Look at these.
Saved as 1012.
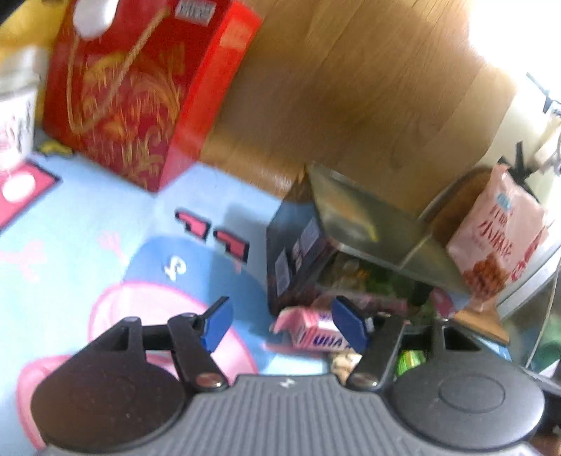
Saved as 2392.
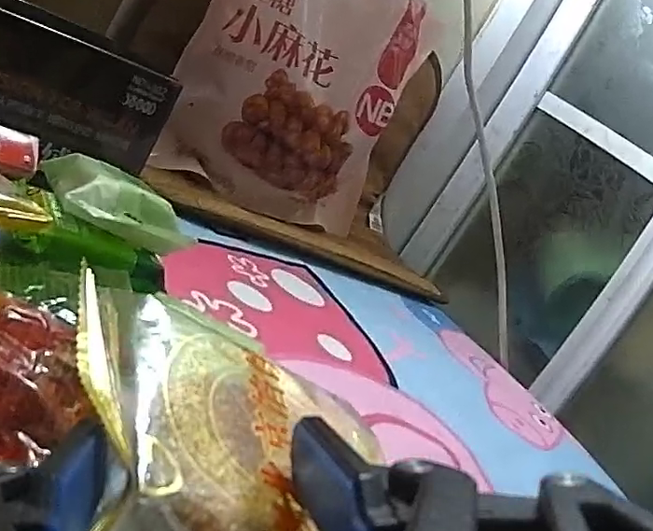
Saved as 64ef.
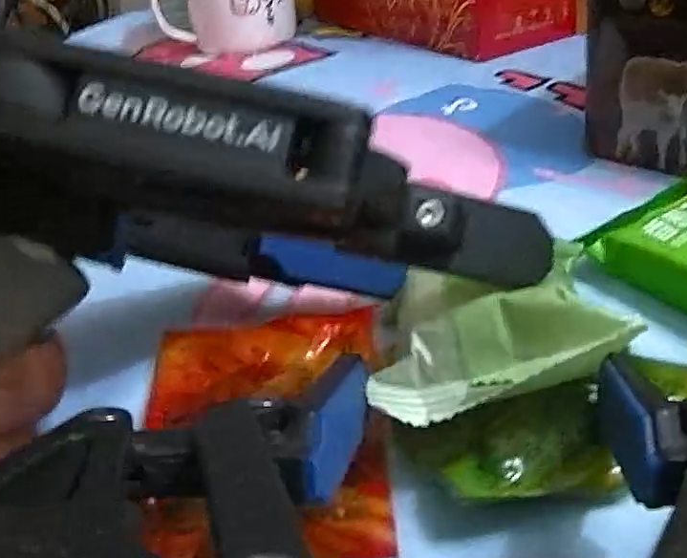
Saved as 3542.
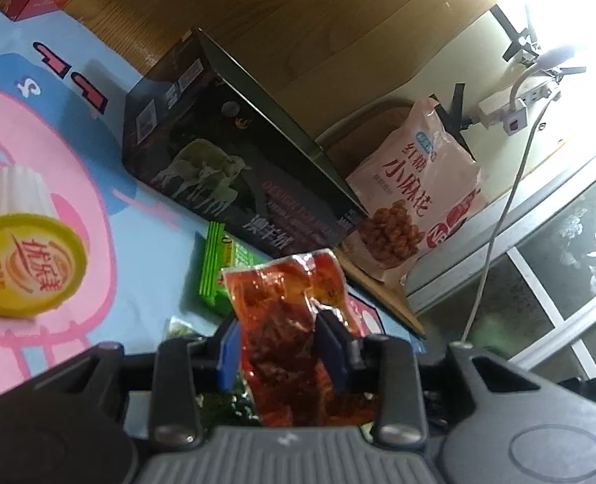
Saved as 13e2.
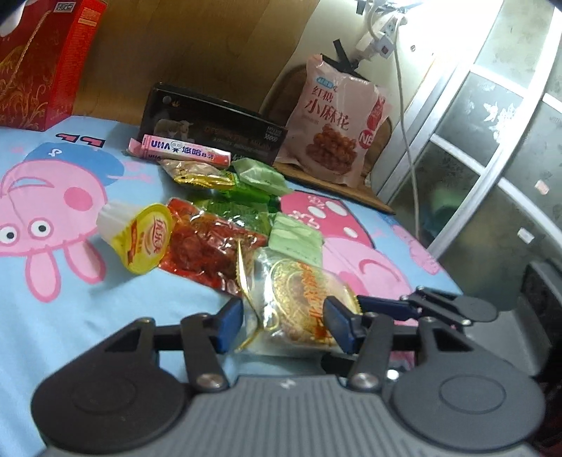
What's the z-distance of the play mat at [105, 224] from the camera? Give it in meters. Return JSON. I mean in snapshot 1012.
{"value_m": 0.161}
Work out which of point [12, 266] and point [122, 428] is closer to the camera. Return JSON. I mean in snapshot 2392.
{"value": "point [122, 428]"}
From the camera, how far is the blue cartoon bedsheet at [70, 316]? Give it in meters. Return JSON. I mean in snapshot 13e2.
{"value_m": 0.100}
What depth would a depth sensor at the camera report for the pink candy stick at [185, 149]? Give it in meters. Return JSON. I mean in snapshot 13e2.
{"value_m": 0.283}
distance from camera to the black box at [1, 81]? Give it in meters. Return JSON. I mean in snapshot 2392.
{"value_m": 0.314}
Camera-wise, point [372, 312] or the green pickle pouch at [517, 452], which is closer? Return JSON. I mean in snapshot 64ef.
{"value": "green pickle pouch at [517, 452]"}
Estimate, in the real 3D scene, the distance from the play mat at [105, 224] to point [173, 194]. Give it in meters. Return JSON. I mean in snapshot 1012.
{"value_m": 0.079}
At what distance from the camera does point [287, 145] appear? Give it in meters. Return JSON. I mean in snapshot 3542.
{"value_m": 0.248}
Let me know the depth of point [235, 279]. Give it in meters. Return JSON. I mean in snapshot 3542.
{"value_m": 0.156}
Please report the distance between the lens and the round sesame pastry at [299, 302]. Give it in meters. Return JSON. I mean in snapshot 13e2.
{"value_m": 0.144}
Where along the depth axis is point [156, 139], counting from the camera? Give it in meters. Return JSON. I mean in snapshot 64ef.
{"value_m": 0.110}
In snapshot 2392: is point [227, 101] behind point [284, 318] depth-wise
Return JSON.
{"value": true}
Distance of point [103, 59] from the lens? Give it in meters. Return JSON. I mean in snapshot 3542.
{"value_m": 0.280}
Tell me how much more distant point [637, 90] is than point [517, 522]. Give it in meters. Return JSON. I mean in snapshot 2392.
{"value_m": 0.594}
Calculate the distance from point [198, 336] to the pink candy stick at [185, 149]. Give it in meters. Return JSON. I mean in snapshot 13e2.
{"value_m": 0.263}
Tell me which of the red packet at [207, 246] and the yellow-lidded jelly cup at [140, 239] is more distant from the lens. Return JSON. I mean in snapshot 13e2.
{"value": "red packet"}
